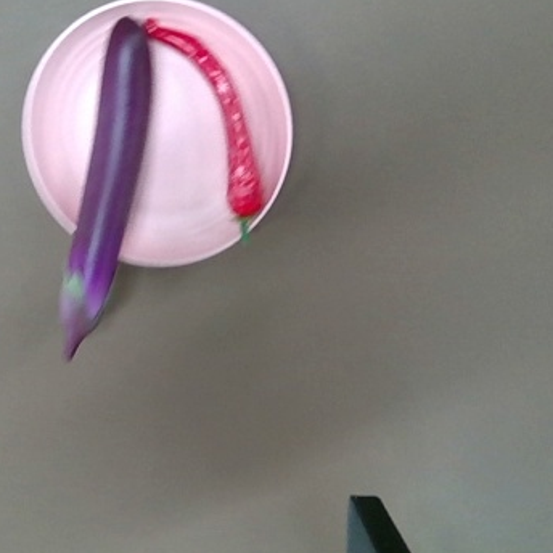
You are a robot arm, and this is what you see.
### If something is placed just right of the curved red chili pepper near (245, 198) in the picture, is it on the side of the curved red chili pepper near (245, 198) that faces the eggplant? Return JSON.
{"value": "no"}

### Picture a shutter sliding down over the image from the top. Which gets covered first: the curved red chili pepper near (245, 198) or the eggplant? Return JSON.
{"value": "the eggplant"}

### To switch this shot from landscape to portrait, suppose you rotate it a quarter turn to the left, counterclockwise. Would the eggplant then sit above or below the curved red chili pepper near (245, 198)? Return JSON.
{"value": "below"}

### To tow the pink plate near (180, 222) further from the centre of the photo, which side of it should the rope be tied to, right or left? Return JSON.
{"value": "left"}

### Which side of centre would the pink plate near (180, 222) appear on in a copy of this photo wrongly mirrored left-to-right once, right or left? Return JSON.
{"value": "right"}

